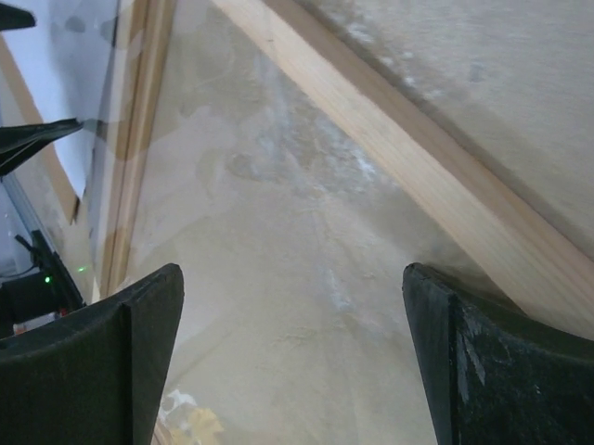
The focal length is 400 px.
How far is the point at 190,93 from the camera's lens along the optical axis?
22.8 cm

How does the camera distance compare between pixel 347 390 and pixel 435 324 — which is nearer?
pixel 435 324

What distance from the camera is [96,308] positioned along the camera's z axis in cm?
10.0

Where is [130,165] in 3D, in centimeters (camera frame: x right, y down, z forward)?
(-12.6, -4.3, 30.5)

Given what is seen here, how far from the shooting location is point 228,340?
0.886ft

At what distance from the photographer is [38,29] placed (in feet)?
1.25

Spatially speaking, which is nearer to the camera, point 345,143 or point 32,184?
point 345,143

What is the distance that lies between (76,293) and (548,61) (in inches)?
23.06

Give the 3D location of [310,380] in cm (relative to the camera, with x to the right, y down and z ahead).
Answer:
(0.7, 8.5, 21.6)

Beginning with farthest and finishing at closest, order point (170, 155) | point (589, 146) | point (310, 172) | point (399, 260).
point (170, 155) → point (310, 172) → point (399, 260) → point (589, 146)

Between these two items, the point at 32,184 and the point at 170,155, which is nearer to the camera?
the point at 170,155

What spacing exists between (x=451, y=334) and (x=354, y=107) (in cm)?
8.0

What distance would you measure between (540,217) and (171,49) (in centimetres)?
20.8

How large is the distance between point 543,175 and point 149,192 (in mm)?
260

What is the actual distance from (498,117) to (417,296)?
61 millimetres

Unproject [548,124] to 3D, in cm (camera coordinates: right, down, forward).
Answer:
(6.7, -2.6, 10.7)

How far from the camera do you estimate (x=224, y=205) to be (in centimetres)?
23.2

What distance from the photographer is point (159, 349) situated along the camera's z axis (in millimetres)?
120

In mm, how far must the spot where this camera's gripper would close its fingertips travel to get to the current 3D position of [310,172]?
48

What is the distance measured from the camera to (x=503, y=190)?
119mm

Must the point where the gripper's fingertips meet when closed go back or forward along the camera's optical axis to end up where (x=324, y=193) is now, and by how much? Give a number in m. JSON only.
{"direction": "forward", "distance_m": 0.024}

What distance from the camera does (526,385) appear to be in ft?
0.23

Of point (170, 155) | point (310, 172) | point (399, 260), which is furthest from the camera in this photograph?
point (170, 155)

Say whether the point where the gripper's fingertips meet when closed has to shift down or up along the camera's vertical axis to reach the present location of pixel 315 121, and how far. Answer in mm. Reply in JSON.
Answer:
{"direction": "up", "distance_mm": 59}

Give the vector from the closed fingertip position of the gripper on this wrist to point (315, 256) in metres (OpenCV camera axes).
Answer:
(0.010, -0.002, 0.039)

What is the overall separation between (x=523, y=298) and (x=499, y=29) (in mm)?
77

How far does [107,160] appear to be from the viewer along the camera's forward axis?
0.34 m
